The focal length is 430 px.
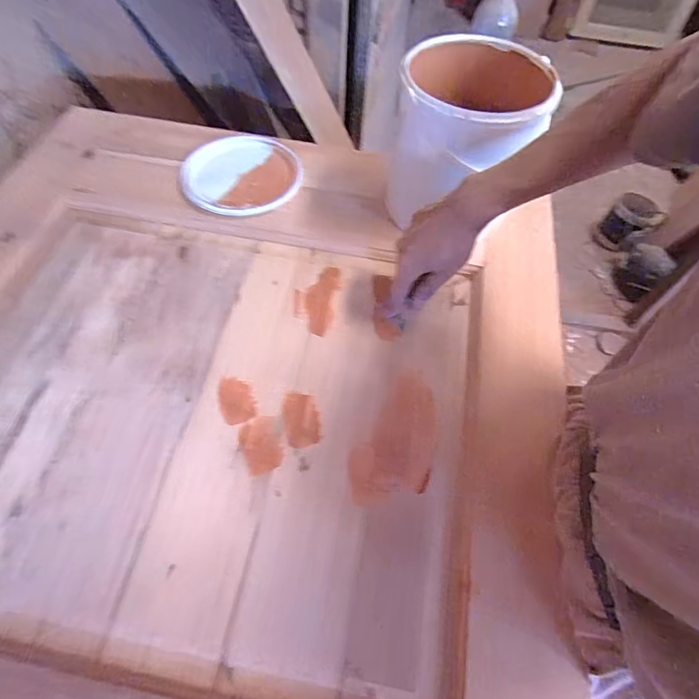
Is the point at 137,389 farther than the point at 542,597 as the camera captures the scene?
Yes

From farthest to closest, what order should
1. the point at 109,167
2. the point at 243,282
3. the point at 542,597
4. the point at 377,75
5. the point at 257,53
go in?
the point at 377,75
the point at 257,53
the point at 109,167
the point at 243,282
the point at 542,597

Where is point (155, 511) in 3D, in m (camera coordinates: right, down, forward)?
(-0.187, 0.156, 0.414)

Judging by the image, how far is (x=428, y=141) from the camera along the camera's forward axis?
0.492 metres

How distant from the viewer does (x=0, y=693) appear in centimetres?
34.3

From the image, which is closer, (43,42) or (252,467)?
(252,467)

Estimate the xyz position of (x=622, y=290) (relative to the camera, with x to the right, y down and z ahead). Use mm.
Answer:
(1145, -246, 1796)

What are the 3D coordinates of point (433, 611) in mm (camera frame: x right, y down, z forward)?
(75, 233, 381)

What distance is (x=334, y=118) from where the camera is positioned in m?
1.012

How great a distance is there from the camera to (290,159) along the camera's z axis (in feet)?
2.233

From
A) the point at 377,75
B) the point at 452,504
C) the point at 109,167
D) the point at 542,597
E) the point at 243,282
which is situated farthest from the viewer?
the point at 377,75

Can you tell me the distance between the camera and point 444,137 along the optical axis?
1.554 feet

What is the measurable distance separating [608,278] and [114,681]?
2146 mm

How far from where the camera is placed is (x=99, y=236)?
603mm

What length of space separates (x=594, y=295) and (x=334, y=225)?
1672 mm

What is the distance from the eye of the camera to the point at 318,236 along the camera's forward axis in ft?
1.997

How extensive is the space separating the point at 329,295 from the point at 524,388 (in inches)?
10.36

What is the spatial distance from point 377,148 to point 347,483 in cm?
139.1

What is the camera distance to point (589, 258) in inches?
79.21

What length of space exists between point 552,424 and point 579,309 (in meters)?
1.619

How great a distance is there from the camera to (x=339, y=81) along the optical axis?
1063 mm

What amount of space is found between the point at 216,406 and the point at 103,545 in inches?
6.44

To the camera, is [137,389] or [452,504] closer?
[452,504]
